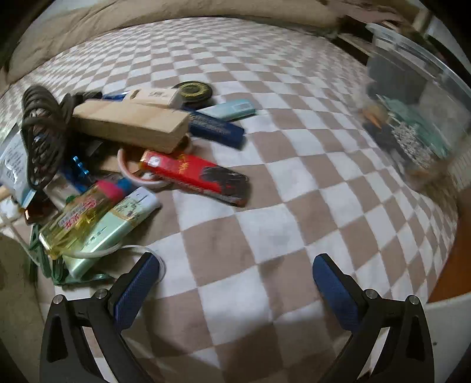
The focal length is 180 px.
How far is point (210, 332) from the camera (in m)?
0.089
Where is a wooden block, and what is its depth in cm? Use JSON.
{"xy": [129, 124], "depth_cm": 11.0}
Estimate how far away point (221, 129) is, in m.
0.156
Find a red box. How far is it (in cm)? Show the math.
Pixel: (194, 173)
Endpoints: (190, 188), (202, 158)
Apparent span = √((202 - 190)² + (188 - 158)²) = 32 px
Actual span ≈ 2.4 cm
Distance = focal length · actual span / apparent span = 180 · 2.4 / 32 = 13.5 cm
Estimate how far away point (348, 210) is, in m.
0.149
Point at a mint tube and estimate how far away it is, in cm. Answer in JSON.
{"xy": [117, 224], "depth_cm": 10.1}
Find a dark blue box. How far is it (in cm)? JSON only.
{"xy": [217, 128], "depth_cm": 15.5}
